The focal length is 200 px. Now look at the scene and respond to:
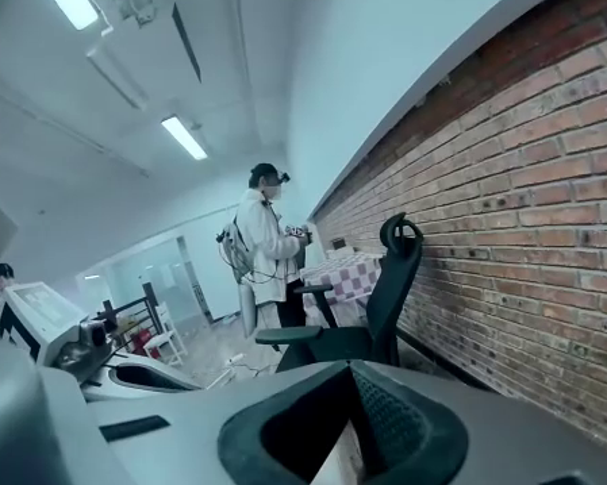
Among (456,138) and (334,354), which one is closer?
(456,138)

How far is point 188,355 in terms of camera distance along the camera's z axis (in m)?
2.689

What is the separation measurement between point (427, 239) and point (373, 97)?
2.351 feet

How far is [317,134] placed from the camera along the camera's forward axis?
5.700ft

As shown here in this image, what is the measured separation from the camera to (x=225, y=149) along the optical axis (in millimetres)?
3852

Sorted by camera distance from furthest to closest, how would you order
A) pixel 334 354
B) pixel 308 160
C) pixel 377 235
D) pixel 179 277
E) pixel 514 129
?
pixel 179 277
pixel 308 160
pixel 377 235
pixel 334 354
pixel 514 129

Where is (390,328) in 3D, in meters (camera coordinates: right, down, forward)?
(0.318, 0.329, 0.677)

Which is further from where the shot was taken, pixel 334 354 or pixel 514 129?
pixel 334 354

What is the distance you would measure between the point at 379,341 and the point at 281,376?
2.436 feet

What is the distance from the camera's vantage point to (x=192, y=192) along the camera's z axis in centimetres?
403.7

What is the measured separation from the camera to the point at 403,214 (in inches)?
28.19

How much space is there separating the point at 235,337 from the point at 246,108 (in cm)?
336.8

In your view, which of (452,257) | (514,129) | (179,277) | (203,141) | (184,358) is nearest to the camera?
(514,129)

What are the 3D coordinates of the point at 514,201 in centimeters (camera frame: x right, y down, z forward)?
(61.2, -14.0, 40.3)

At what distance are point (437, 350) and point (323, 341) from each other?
73.4 centimetres

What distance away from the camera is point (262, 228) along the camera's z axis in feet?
4.685

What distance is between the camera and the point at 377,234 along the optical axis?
1431 millimetres

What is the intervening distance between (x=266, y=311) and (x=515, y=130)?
3.947m

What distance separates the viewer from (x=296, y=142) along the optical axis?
2.720 metres

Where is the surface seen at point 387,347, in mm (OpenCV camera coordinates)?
(333, 439, 724)

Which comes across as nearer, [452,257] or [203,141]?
[452,257]

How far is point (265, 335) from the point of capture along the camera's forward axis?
0.683m

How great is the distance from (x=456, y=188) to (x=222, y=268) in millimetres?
4125
